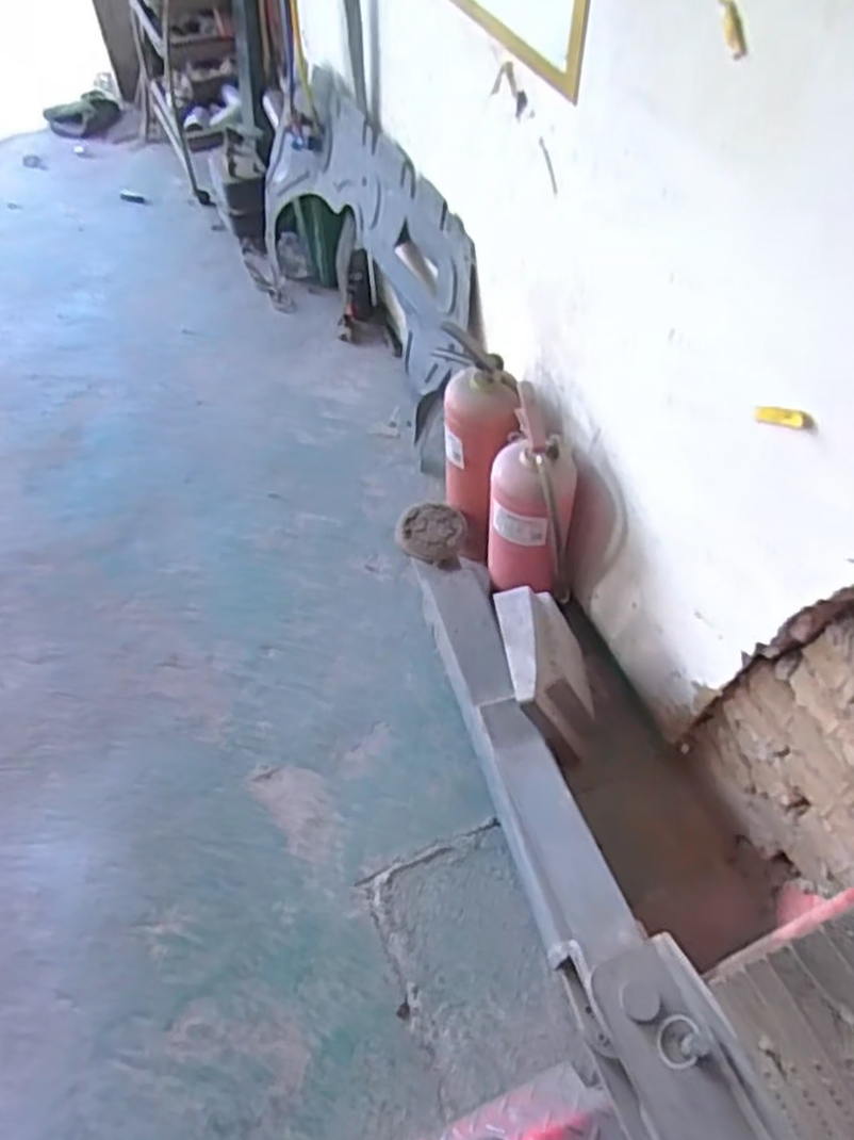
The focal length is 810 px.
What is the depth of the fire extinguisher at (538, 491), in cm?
128.8
